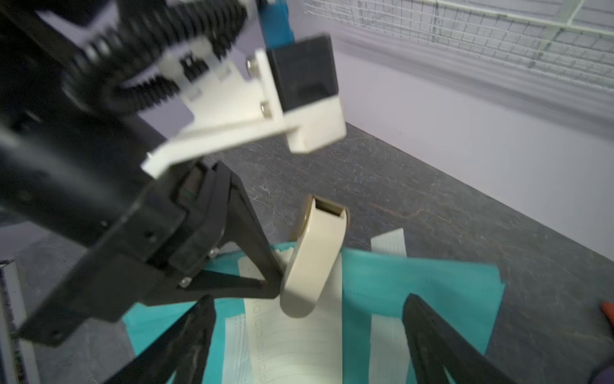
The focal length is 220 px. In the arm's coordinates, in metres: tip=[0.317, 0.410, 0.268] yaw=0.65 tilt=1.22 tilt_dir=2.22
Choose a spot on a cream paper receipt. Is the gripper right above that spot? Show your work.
Cream paper receipt: pixel (299, 346)
Going straight down, the gripper lands at: (308, 373)
Offset right in the picture ≈ -0.007 m
Offset up in the picture ≈ -0.002 m
Picture right, in the arm's axes = (cos(yaw), sin(yaw)) = (cos(0.65), sin(0.65)) = (0.796, 0.605)
Picture up, in the arm's axes = (-sin(yaw), cos(yaw)) = (-0.605, 0.796)
Move = offset right × picture right + offset up × picture up = -0.007 × (0.796, 0.605) + (-0.002) × (-0.605, 0.796) = (-0.004, -0.006) m
Goal = tip + move = (0.317, 0.410) + (-0.004, -0.006) = (0.313, 0.404) m
Distance to move = √((-0.004)² + (-0.006)²) = 0.007 m
Lined up (within 0.02 m)? 0.007 < 0.02, so yes
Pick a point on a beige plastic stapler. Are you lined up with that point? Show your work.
Beige plastic stapler: pixel (314, 262)
Going straight down, the gripper lands at: (308, 373)
Offset right in the picture ≈ 0.002 m
Offset up in the picture ≈ 0.027 m
Picture right, in the arm's axes = (cos(yaw), sin(yaw)) = (cos(0.65), sin(0.65)) = (0.796, 0.605)
Picture up, in the arm's axes = (-sin(yaw), cos(yaw)) = (-0.605, 0.796)
Move = offset right × picture right + offset up × picture up = 0.002 × (0.796, 0.605) + 0.027 × (-0.605, 0.796) = (-0.015, 0.023) m
Goal = tip + move = (0.317, 0.410) + (-0.015, 0.023) = (0.302, 0.433) m
Distance to move = √((-0.015)² + 0.023²) = 0.027 m
Lined up (within 0.02 m)? 0.027 ≥ 0.02, so no
